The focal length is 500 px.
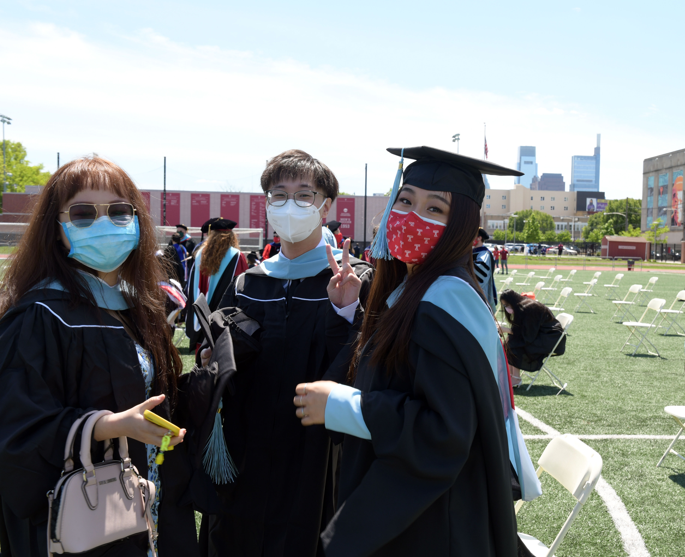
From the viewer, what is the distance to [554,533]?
10.8 ft

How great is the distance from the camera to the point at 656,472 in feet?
13.9

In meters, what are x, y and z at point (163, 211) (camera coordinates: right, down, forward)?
(-12.78, -4.75, 35.94)

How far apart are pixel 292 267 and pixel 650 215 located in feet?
290

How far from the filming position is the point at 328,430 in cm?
206

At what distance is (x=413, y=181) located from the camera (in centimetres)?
164

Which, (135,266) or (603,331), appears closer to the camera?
(135,266)

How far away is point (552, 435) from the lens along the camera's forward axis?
4.99m

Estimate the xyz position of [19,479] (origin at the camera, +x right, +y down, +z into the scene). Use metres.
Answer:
(-0.92, 0.57, 1.44)

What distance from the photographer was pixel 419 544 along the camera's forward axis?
1402 millimetres

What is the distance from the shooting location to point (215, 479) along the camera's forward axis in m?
2.12

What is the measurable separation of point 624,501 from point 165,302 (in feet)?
11.9

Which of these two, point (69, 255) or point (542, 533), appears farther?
point (542, 533)

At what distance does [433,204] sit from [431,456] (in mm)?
756

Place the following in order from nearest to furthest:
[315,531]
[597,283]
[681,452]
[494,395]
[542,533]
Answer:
1. [494,395]
2. [315,531]
3. [542,533]
4. [681,452]
5. [597,283]

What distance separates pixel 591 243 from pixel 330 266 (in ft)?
244

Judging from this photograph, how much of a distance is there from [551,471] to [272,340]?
4.97ft

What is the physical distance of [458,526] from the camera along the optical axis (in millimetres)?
1376

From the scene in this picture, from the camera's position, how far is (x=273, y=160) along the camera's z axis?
7.99 feet

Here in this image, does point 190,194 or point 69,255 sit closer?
point 69,255

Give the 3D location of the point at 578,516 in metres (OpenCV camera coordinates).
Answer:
(1.66, 1.67, 3.54)

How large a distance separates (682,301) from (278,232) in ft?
64.1

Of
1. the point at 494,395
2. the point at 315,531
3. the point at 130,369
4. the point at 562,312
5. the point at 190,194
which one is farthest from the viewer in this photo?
the point at 190,194
